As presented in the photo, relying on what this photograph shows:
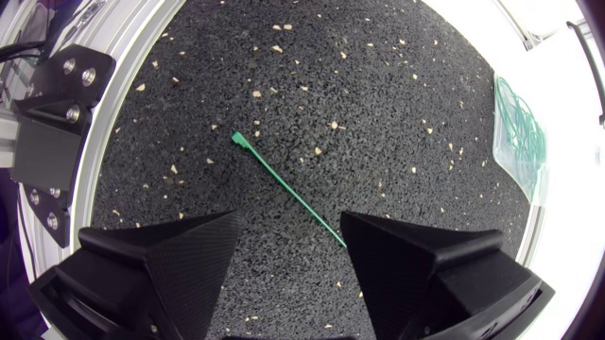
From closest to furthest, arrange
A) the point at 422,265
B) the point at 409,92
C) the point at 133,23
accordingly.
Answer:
the point at 422,265 < the point at 133,23 < the point at 409,92

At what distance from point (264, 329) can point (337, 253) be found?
3.54 inches

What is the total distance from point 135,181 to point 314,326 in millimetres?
181

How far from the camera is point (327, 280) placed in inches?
5.60

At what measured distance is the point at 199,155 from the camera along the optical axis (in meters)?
0.13

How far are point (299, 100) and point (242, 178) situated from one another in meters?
0.06

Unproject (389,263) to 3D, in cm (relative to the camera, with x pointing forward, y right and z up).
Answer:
(6.4, 3.4, -3.7)

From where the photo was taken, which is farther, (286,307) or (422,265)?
(286,307)

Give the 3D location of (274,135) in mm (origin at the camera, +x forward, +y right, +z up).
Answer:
(140, -12, 16)

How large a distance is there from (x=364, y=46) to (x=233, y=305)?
0.23m

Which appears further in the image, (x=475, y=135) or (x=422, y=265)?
(x=475, y=135)

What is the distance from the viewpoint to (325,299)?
142 millimetres

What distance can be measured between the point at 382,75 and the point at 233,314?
225 mm

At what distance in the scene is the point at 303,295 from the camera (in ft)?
0.46

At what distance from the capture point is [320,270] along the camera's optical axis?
0.14 m

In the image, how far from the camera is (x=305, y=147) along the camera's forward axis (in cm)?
14.3

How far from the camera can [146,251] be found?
0.04 meters

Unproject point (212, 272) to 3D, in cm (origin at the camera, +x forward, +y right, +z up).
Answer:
(7.6, -3.4, -4.7)

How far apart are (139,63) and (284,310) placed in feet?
0.73

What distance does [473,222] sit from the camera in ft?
0.55

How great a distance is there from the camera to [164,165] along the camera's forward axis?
0.13m

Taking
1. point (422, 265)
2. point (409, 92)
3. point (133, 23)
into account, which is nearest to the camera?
point (422, 265)

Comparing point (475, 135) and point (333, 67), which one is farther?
point (475, 135)
